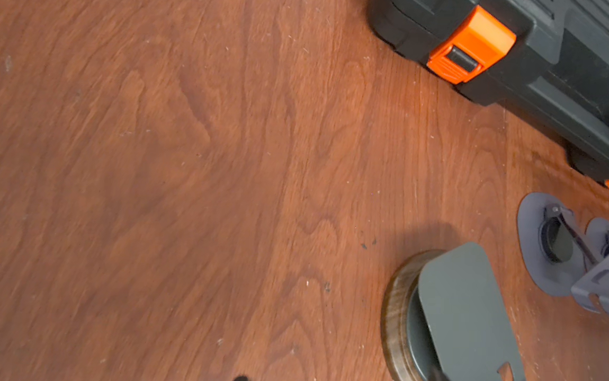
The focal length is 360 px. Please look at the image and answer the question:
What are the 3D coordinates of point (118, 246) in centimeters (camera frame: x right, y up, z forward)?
(-8.5, -2.4, 17.8)

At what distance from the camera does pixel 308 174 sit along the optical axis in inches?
8.74

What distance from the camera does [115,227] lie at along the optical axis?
7.05 inches

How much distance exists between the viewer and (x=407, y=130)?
0.260 m

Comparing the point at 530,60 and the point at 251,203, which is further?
the point at 530,60

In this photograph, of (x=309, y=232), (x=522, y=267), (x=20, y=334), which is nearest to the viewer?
(x=20, y=334)

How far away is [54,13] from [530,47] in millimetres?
282

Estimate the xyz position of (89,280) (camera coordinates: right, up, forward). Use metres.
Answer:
(-0.094, -0.037, 0.170)

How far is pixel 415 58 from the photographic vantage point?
265mm

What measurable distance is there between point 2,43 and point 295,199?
15.6 centimetres

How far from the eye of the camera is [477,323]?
0.674 ft

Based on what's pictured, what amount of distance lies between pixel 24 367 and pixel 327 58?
0.721 ft

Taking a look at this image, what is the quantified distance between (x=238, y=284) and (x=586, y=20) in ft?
1.014

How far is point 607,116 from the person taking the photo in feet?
0.953

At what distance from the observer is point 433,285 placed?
19.8cm

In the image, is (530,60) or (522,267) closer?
(530,60)

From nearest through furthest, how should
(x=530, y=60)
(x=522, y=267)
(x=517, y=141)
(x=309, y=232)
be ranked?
(x=309, y=232) → (x=530, y=60) → (x=522, y=267) → (x=517, y=141)

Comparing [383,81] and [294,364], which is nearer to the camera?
[294,364]

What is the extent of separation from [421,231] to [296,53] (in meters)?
0.142

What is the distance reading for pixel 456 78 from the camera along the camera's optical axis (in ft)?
0.881

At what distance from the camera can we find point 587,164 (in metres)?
0.309

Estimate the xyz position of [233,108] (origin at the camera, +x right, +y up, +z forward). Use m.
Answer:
(-0.041, 0.045, 0.216)

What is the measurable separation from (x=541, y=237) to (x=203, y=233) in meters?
0.267
